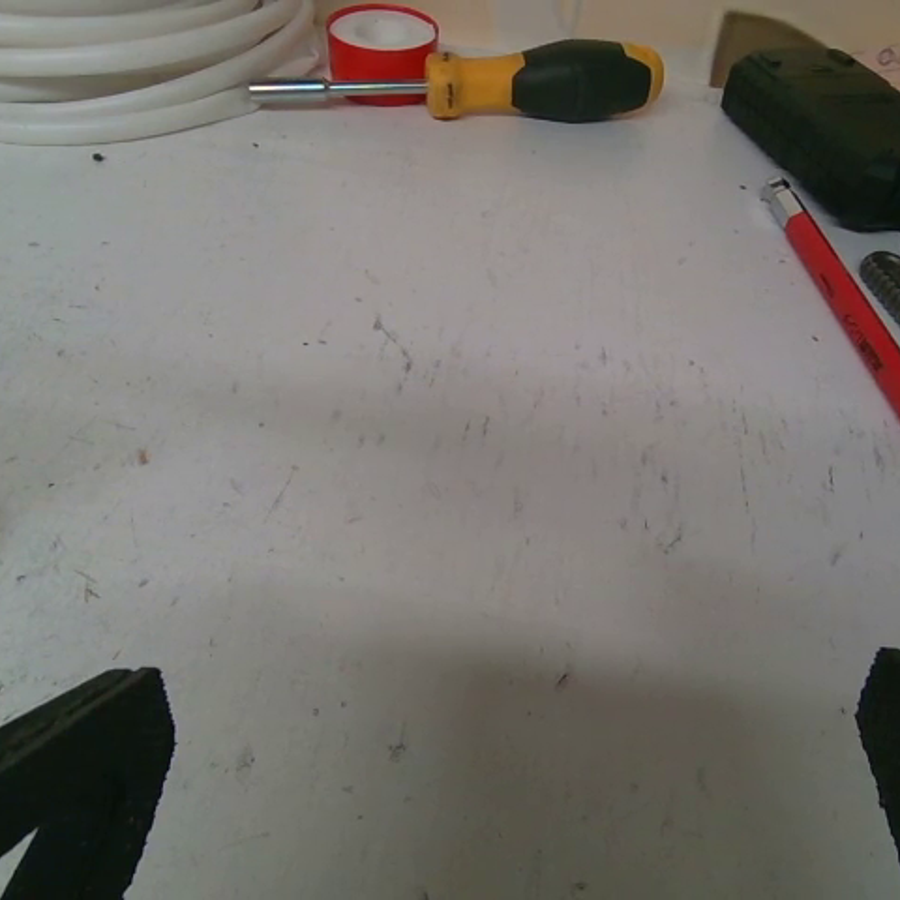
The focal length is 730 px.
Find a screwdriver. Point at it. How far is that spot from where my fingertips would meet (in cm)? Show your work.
Where the fingertips would meet: pixel (502, 698), depth: about 9.6 cm
Screwdriver: pixel (578, 79), depth: about 32.2 cm
Forward = object depth - fingertip depth = 32.2 - 9.6 = 22.6 cm
Right of the fingertips: about 3.6 cm
Down from the fingertips: about -19.6 cm
Total distance = sqrt(forward^2 + right^2 + down^2) = sqrt(22.6^2 + 3.6^2 + (-19.6)^2) = 30.1 cm
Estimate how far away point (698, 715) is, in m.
0.167
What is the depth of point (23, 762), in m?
0.069
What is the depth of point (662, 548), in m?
0.196
